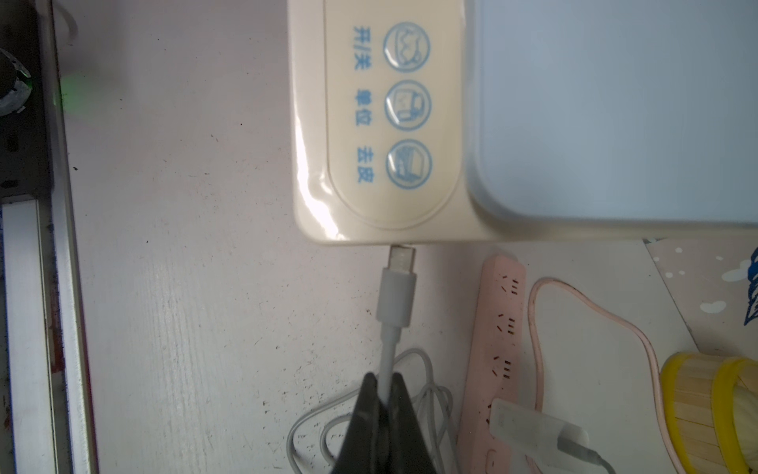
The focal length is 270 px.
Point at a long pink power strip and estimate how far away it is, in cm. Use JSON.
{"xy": [496, 341], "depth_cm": 28.2}
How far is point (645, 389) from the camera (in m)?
0.359
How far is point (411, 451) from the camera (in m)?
0.063
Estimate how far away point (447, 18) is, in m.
0.083
